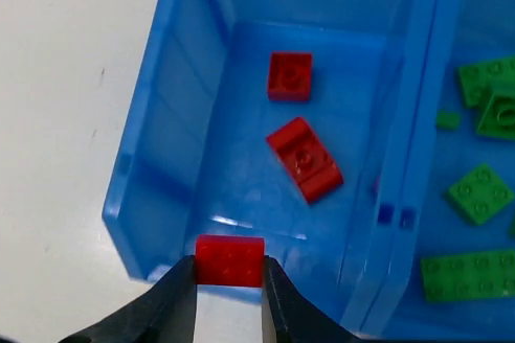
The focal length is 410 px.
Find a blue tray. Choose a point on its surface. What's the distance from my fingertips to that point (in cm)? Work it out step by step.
Where the fingertips would meet: at (228, 267), depth ≈ 14.9 cm
Blue tray: at (197, 170), depth ≈ 32.5 cm
Forward = object depth − fingertip depth = 32.5 − 14.9 = 17.6 cm
Right of the fingertips ≈ -3.2 cm
Down from the fingertips ≈ -5.4 cm
Total distance = √(forward² + right² + down²) = √(17.6² + (-3.2)² + (-5.4)²) = 18.7 cm
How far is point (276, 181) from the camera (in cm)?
32.0
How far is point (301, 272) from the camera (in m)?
0.31
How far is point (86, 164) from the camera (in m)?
0.35
